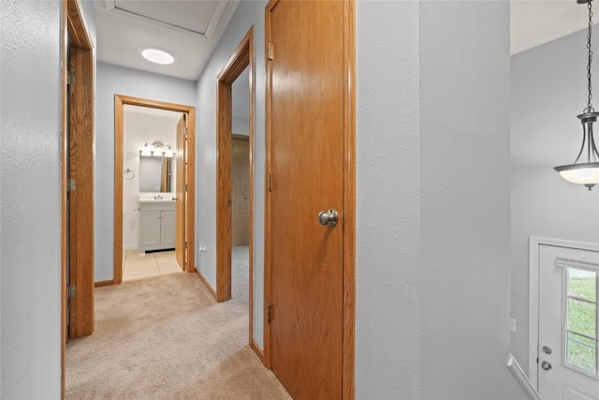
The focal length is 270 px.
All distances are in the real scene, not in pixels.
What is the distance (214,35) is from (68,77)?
50.9 inches

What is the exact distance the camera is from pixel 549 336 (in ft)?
8.23

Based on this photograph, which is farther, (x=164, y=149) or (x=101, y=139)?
(x=164, y=149)

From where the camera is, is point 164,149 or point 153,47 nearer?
point 153,47

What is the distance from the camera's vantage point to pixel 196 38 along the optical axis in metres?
2.72

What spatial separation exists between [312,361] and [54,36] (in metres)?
1.74

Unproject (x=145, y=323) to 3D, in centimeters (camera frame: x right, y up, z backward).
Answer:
(-125, -100, -221)

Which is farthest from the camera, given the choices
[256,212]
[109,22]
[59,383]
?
[109,22]

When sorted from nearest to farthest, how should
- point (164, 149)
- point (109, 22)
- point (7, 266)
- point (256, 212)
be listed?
point (7, 266), point (256, 212), point (109, 22), point (164, 149)

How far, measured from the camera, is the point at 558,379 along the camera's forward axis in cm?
248

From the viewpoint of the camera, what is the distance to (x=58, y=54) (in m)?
1.18

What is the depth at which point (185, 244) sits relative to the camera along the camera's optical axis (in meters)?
3.62

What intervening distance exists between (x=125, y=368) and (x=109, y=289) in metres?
1.65

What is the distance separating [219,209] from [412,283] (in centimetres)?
221

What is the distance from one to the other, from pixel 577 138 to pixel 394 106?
2.65 meters

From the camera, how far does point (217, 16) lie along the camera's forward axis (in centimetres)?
236

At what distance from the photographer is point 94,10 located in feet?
7.54

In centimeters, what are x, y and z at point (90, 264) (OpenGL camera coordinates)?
(-157, -48, -205)

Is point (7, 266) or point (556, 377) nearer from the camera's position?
point (7, 266)

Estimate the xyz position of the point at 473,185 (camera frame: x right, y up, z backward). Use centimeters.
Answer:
(56, 5, -89)

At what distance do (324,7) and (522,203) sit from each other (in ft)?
8.93

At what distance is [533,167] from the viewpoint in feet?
8.61

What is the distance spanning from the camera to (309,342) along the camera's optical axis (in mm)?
1246
